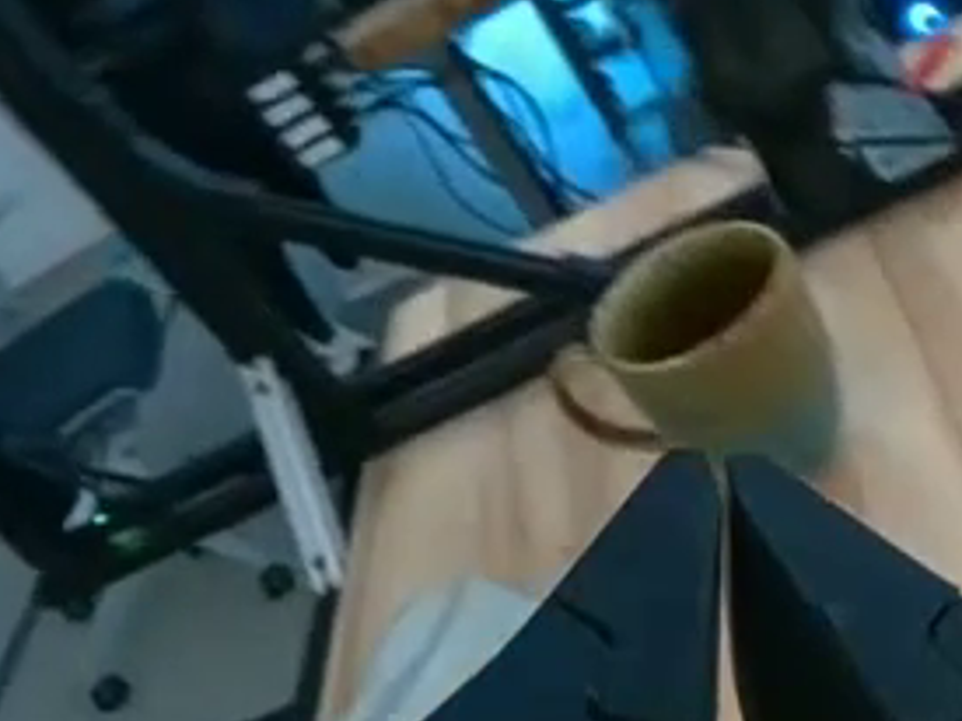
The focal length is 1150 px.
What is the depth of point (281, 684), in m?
2.05
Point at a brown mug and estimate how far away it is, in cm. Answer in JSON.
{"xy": [767, 397], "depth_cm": 52.3}
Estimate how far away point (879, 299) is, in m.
0.65
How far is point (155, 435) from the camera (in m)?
2.73
